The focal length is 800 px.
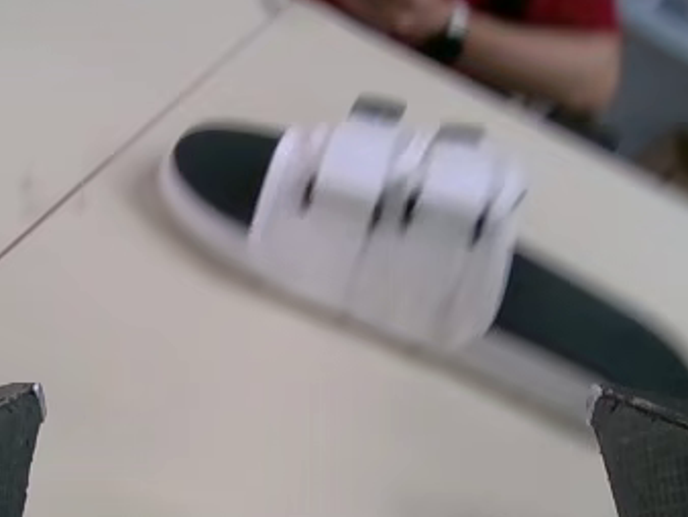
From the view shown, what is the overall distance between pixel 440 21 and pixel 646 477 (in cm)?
89.0

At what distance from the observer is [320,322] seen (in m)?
0.339

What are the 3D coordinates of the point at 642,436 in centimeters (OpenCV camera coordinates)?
(3.4, 2.1, 9.5)

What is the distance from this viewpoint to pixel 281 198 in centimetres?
33.0

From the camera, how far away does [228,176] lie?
13.80 inches

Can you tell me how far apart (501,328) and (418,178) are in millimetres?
75

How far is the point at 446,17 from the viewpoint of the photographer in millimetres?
938

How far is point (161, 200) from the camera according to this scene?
356 millimetres

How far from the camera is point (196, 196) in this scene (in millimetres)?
336

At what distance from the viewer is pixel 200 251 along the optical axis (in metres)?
0.341

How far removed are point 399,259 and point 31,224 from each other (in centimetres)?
14.9

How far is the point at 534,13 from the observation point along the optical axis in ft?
3.354

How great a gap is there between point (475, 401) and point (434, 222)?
7.8 centimetres

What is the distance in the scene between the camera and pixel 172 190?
33.8 centimetres

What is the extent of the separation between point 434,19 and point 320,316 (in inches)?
25.99

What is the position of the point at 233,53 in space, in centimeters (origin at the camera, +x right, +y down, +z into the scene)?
(-7.0, -12.6, 50.7)

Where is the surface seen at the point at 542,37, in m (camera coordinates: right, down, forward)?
(0.227, -0.254, 1.001)
